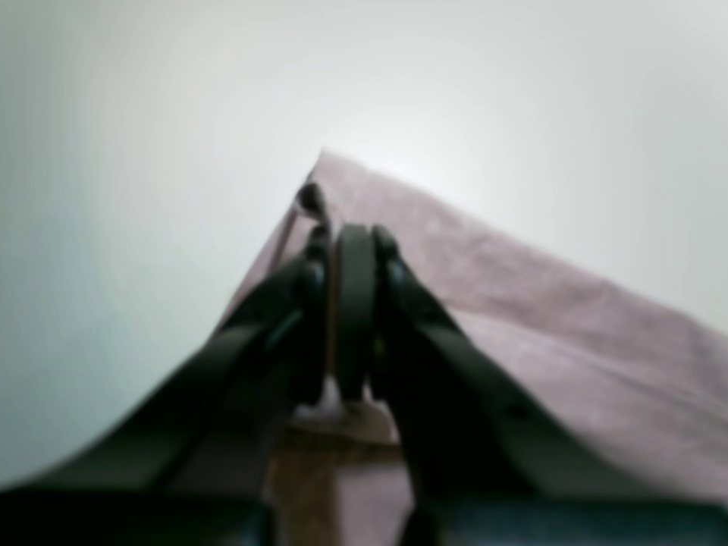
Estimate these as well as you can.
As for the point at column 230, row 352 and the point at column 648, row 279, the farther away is the point at column 648, row 279.
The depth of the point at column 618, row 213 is 19.1 centimetres.
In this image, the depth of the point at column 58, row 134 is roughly 14.7 centimetres.
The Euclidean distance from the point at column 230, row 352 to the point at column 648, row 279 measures 18.3 centimetres.
